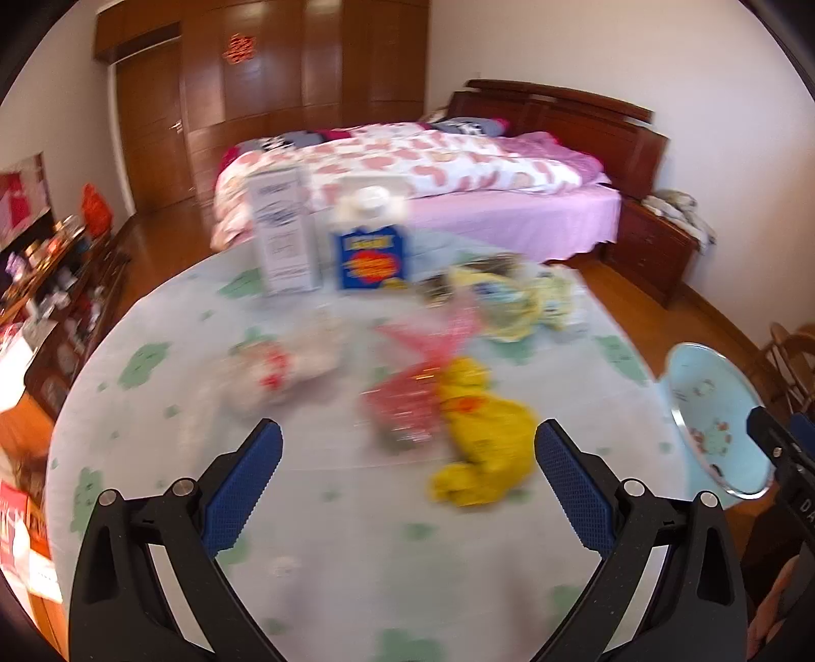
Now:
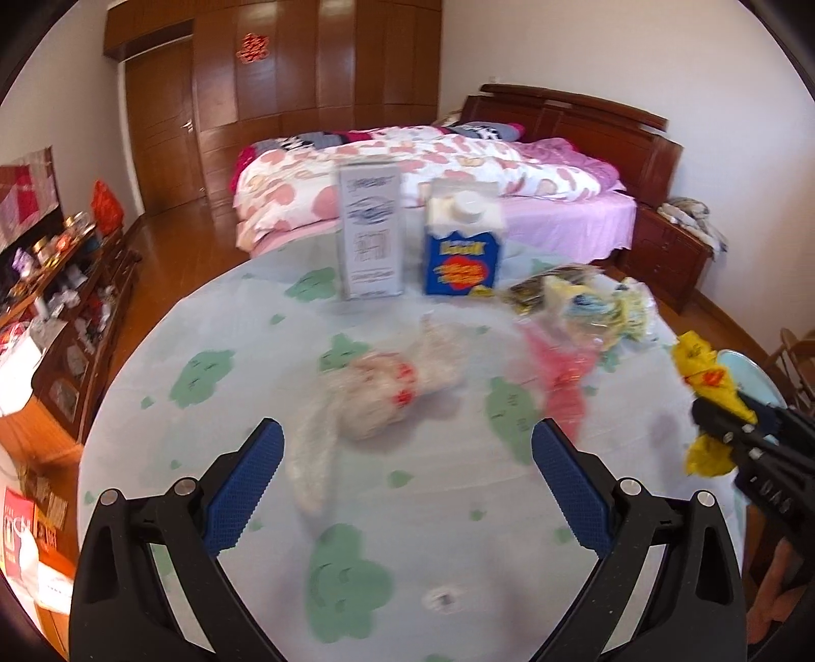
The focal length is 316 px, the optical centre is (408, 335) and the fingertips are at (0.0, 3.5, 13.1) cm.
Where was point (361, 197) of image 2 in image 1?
[269, 202]
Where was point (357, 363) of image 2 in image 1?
[241, 351]
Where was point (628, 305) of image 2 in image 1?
[546, 293]
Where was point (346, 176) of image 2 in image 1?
[254, 184]
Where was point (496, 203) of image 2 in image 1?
[401, 197]
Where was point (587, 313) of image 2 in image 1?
[493, 302]
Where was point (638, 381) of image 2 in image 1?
[552, 374]
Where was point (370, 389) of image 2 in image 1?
[246, 373]
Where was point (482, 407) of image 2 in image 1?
[360, 394]
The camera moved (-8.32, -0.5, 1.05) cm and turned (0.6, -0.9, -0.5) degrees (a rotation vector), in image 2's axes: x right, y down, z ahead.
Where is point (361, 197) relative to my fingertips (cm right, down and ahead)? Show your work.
Match in image 1: (269, 202)
Lens distortion: too large to triangulate
Depth ≈ 23.9 cm
Right of the camera ≈ -3.8 cm
Down from the camera ≈ -11.2 cm
From the fingertips = (right, down, depth) − fingertips = (-3.8, -11.2, 23.9) − (0.0, 3.5, 13.1) = (-3.8, -14.7, 10.8) cm
Between the fingers? no
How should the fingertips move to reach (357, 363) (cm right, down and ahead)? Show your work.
Match in image 1: (241, 351)
Lens distortion: too large to triangulate
Depth ≈ 19.6 cm
Right of the camera = (x − centre x) × depth ÷ focal length = (357 − 408) × 19.6 ÷ 316 = -3.2 cm
Down from the camera = (y − centre y) × depth ÷ focal length = (363 − 335) × 19.6 ÷ 316 = 1.7 cm
From the fingertips = (right, down, depth) − fingertips = (-3.2, 1.7, 19.6) − (0.0, 3.5, 13.1) = (-3.2, -1.8, 6.5) cm
Between the fingers? no
